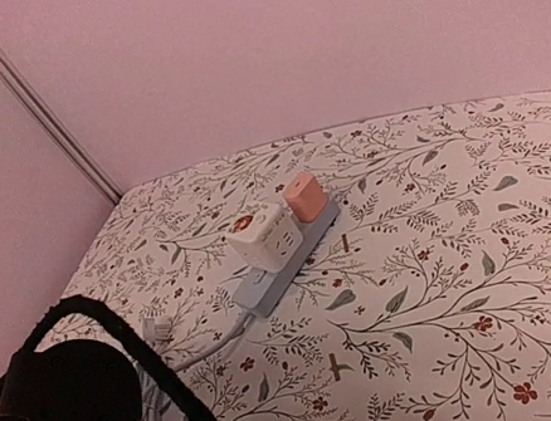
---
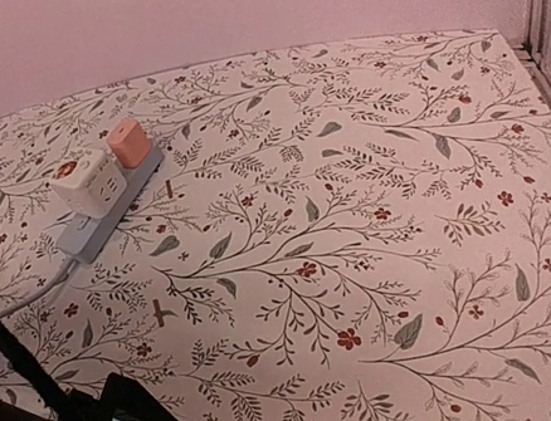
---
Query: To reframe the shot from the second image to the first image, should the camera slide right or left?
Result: left
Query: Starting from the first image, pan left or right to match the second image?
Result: right
